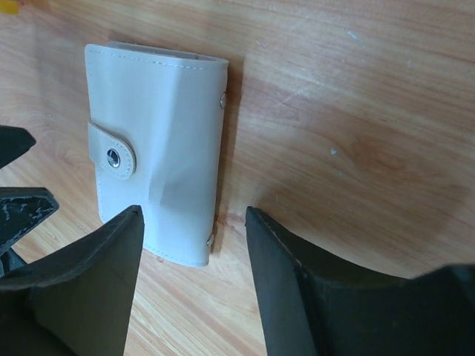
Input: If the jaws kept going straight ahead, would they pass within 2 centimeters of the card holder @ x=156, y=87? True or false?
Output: false
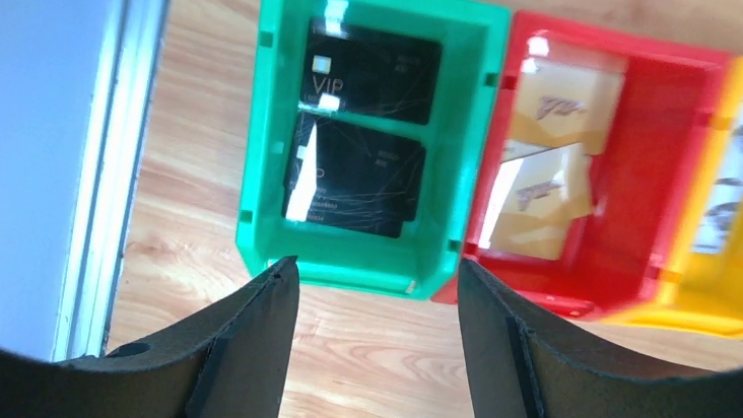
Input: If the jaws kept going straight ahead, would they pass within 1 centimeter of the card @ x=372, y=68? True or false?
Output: false
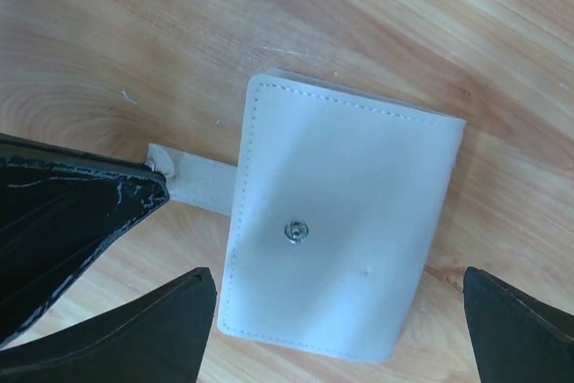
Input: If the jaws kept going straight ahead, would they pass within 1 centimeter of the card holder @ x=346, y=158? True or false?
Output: false
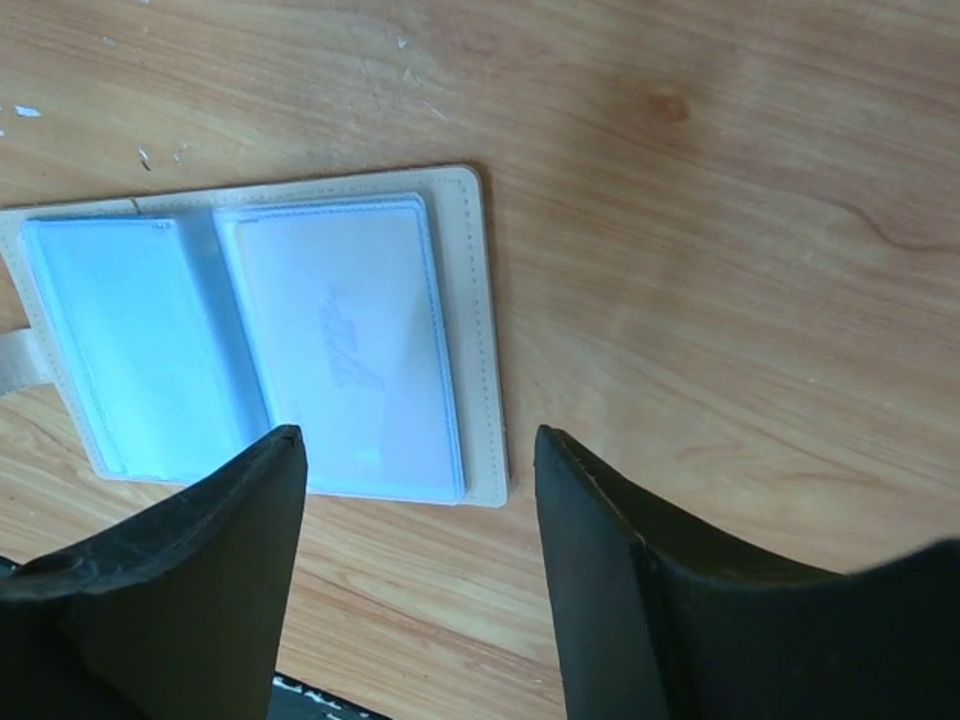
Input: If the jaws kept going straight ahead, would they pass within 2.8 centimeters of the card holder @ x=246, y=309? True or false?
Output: false
